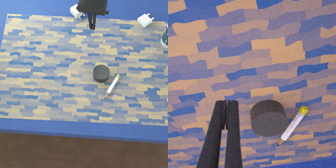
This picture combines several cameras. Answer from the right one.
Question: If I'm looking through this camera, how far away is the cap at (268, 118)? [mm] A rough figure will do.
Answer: 237 mm

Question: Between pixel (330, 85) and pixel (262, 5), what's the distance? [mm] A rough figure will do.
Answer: 145 mm

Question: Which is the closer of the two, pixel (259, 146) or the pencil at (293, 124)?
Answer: the pencil at (293, 124)

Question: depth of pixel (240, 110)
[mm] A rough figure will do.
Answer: 257 mm

